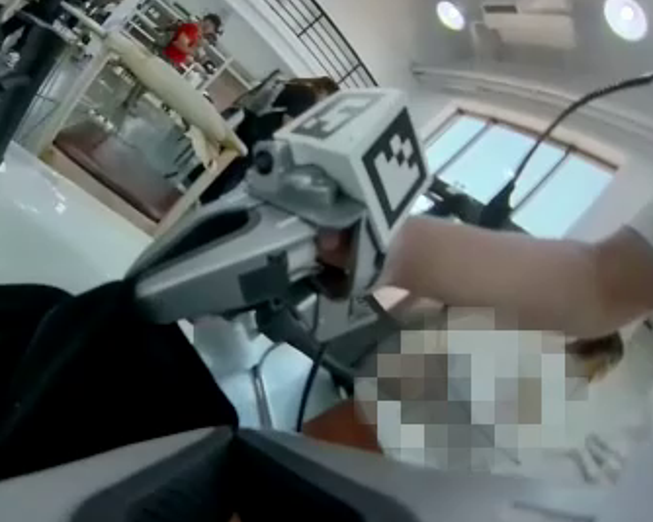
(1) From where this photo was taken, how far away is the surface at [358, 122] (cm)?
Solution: Somewhere near 15.9 cm.
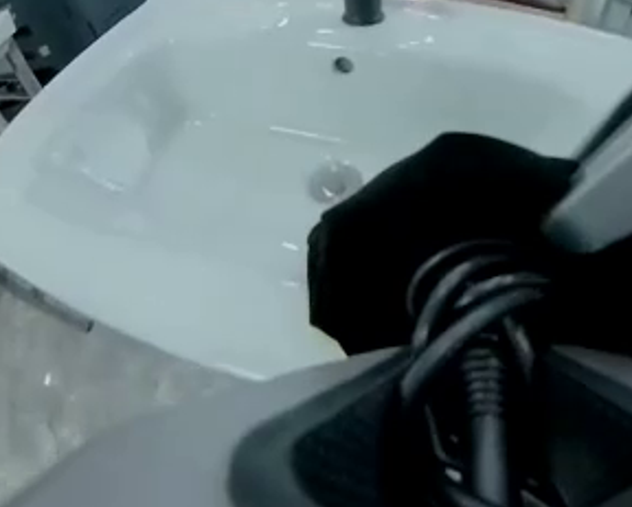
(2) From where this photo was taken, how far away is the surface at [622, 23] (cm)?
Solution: Somewhere near 100.4 cm.
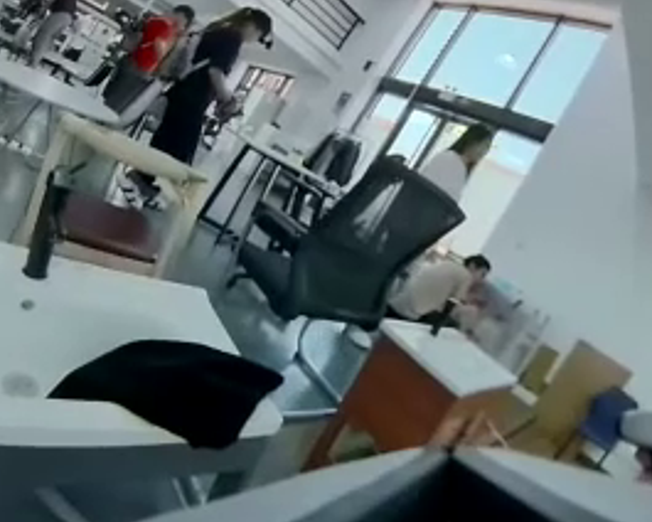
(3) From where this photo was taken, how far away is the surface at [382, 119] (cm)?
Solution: Somewhere near 573.7 cm.
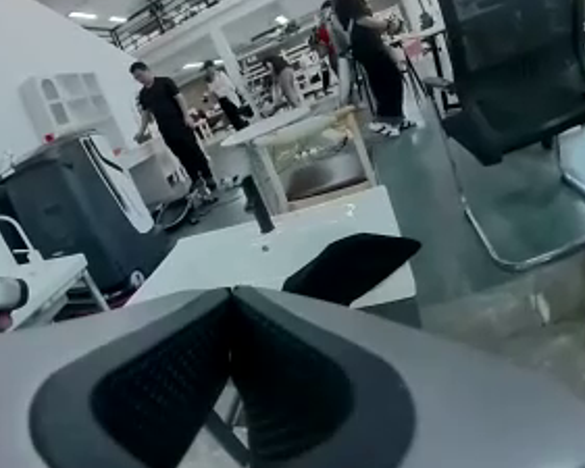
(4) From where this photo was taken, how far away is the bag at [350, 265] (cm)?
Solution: Somewhere near 65.2 cm.
